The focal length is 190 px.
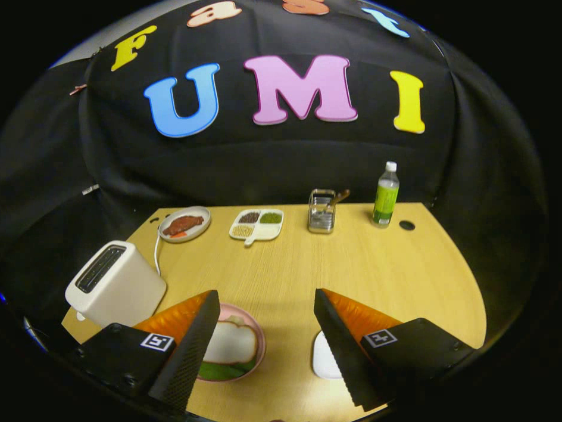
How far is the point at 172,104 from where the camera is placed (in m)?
0.540

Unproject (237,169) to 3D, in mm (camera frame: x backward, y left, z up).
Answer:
(-693, 159, 176)

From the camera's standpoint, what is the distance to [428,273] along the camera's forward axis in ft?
1.169

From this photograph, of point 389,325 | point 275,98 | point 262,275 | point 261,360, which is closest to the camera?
point 389,325

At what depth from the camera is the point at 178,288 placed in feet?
1.277

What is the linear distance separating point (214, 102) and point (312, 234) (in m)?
0.600

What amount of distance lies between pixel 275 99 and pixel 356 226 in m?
0.534

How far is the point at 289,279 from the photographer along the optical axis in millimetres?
411

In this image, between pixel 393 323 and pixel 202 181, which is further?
pixel 202 181

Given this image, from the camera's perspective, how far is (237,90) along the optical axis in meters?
0.527

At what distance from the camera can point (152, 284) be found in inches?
12.76

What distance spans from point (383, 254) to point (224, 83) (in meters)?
0.773

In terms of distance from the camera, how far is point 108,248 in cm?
28.8

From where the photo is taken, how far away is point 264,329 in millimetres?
296

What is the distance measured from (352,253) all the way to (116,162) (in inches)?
41.91

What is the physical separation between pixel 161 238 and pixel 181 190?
0.268 m

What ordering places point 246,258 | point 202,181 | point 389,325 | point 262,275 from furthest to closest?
point 202,181, point 246,258, point 262,275, point 389,325

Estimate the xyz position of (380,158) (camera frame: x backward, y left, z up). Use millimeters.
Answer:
(-647, -376, 229)

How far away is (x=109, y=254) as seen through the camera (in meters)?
0.270

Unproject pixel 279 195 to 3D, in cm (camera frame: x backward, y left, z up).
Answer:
(-74.6, 0.5, 7.0)

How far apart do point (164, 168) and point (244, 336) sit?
75.3 cm

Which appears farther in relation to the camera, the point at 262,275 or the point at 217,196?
the point at 217,196
